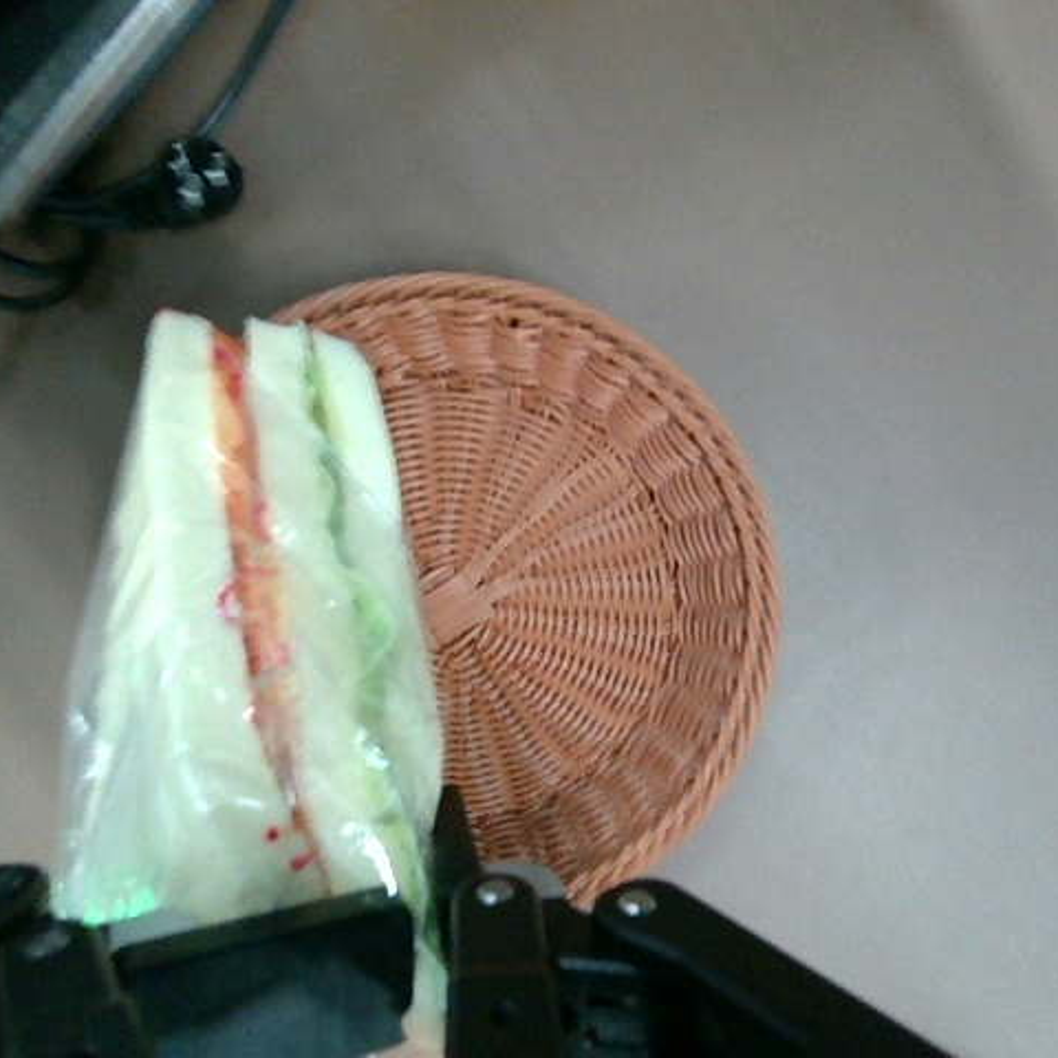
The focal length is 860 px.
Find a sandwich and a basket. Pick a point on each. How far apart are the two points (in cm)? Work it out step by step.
Sandwich: pixel (245, 640), depth ≈ 13.8 cm
Basket: pixel (596, 571), depth ≈ 41.3 cm
Gap in the image plane ≈ 7.2 cm
Depth gap = 41.3 − 13.8 = 27.5 cm
Straight-line distance = √(gap in the image plane² + depth gap²) = √(7.2² + 27.5²) = 28.4 cm
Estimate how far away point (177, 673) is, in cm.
13.2
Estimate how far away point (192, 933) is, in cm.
10.4
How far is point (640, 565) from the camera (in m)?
0.413
